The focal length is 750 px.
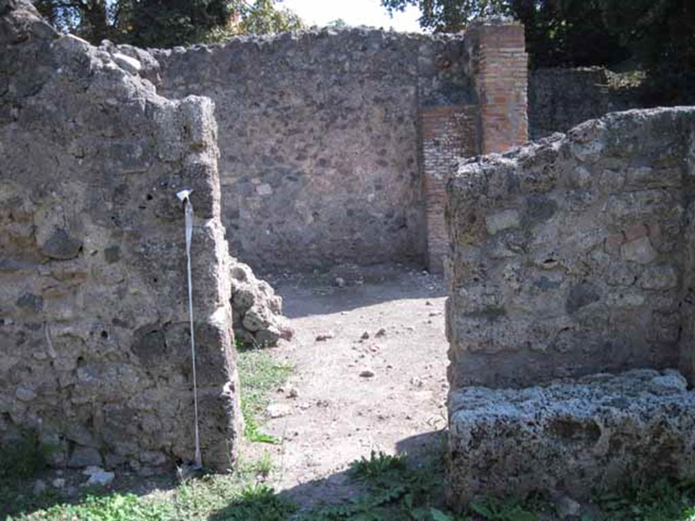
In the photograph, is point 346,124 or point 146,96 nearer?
point 146,96

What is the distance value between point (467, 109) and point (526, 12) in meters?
11.2

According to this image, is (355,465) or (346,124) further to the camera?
(346,124)

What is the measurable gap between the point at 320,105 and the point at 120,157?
628cm

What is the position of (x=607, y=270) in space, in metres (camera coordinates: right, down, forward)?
(1.28, 0.05, 3.71)

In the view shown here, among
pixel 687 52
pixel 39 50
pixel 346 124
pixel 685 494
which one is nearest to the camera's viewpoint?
pixel 685 494

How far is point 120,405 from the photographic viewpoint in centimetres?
410

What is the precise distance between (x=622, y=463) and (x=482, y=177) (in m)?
1.47

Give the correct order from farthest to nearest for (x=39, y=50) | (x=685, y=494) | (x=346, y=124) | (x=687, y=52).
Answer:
(x=687, y=52) → (x=346, y=124) → (x=39, y=50) → (x=685, y=494)

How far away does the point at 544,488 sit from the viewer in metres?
3.41

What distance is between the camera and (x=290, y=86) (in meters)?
9.93

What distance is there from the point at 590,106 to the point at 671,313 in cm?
1190

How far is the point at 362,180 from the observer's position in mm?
10141

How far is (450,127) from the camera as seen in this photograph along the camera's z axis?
9.66 metres

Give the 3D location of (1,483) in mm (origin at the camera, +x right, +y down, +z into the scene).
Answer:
(-1814, 1170, 3951)

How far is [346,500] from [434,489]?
0.44m

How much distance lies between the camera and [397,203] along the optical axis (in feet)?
33.5

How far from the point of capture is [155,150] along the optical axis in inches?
155

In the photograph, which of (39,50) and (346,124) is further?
(346,124)

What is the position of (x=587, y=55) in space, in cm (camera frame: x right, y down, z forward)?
(615, -526, 1930)

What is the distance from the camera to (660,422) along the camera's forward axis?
3338mm

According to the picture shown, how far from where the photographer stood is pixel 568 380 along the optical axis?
3.72m

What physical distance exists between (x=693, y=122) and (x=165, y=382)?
298 centimetres
